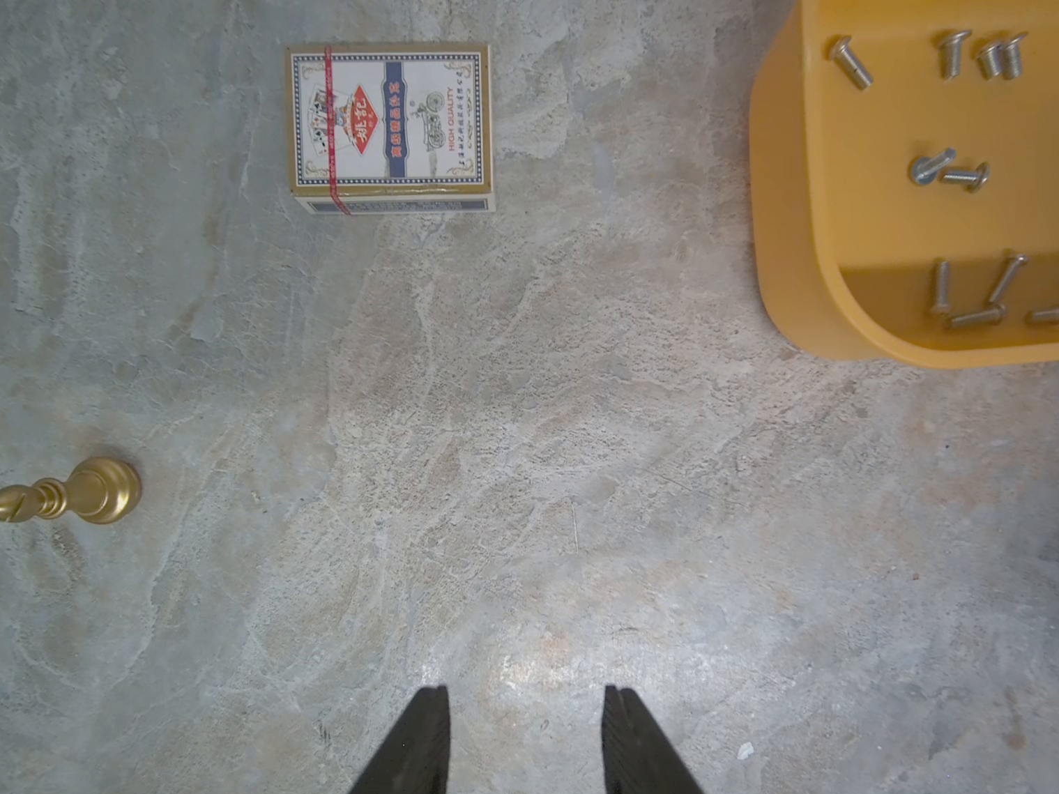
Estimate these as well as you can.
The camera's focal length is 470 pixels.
To grasp the printed card box, what opening width is needed?
[A] 8cm
[B] 4cm
Answer: [A]
